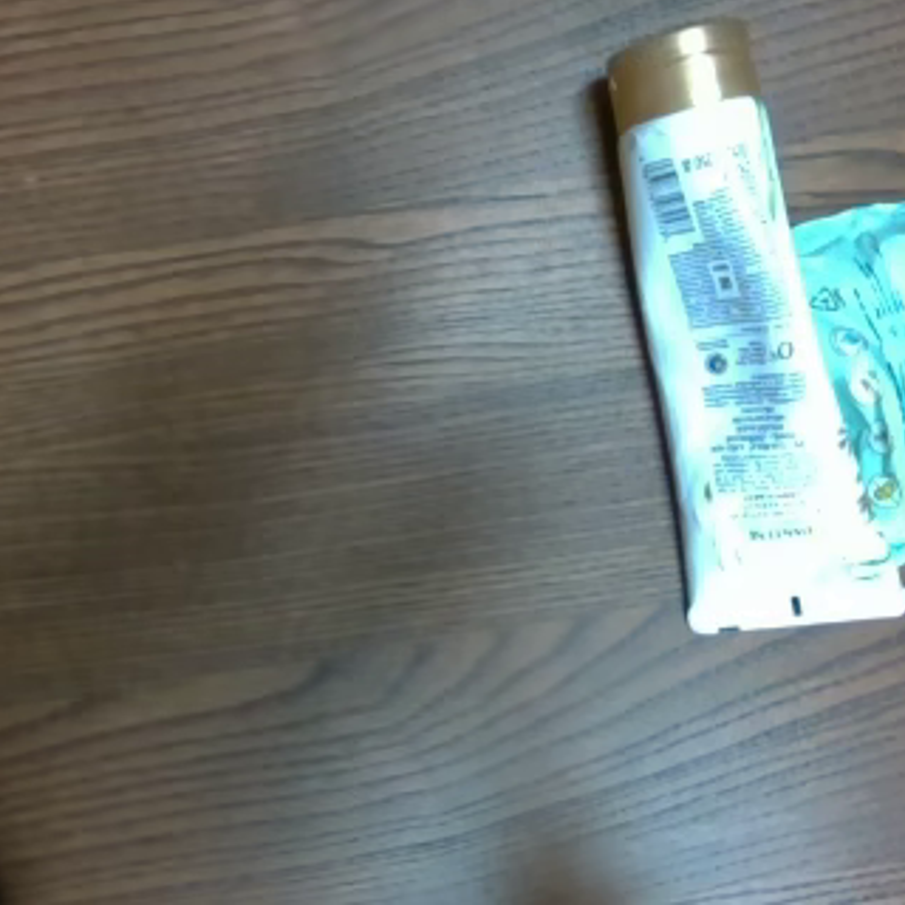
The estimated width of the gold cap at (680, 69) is 24 mm.
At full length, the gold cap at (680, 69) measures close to 45 mm.
